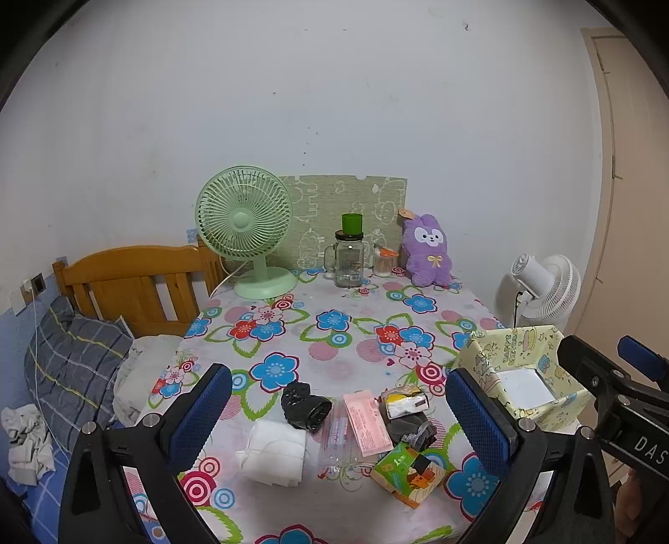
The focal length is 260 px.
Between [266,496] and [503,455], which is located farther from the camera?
[266,496]

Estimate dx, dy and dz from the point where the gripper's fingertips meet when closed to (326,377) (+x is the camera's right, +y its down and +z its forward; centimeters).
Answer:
(-1.6, 10.1, 26.7)

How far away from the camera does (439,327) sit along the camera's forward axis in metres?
0.52

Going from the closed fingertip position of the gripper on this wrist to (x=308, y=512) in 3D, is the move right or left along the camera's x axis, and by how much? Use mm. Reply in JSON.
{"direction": "left", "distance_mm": 31}

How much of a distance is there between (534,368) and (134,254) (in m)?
1.14

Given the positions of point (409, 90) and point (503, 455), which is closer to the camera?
point (503, 455)

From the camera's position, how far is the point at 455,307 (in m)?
0.59

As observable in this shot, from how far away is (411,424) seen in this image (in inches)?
10.79

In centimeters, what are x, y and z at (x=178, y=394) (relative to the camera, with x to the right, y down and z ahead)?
(-26.1, 16.8, 34.1)

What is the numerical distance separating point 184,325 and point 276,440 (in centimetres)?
74.9

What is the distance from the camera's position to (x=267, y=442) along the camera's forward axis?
261 millimetres

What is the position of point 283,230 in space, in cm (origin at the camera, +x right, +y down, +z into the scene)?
(-11.8, -13.7, 55.0)

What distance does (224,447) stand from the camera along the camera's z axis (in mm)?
270

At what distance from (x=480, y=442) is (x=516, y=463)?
0.02 m

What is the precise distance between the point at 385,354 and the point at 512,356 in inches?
8.97

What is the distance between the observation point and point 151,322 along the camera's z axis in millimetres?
804

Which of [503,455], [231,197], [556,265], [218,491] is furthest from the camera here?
[556,265]

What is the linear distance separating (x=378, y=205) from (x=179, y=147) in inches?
25.36

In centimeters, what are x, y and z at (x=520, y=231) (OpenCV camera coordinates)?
(70.0, -23.4, 78.3)

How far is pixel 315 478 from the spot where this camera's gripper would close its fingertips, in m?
0.22

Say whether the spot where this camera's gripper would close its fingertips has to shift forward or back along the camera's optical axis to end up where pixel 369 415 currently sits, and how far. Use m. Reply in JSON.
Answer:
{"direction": "forward", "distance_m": 0.166}

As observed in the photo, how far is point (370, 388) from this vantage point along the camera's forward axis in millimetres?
377

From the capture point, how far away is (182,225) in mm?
693

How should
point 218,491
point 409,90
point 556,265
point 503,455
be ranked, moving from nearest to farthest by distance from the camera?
point 503,455
point 218,491
point 409,90
point 556,265

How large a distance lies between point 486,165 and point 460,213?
0.20m

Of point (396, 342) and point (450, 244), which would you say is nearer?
point (396, 342)

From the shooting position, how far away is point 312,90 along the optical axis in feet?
1.81
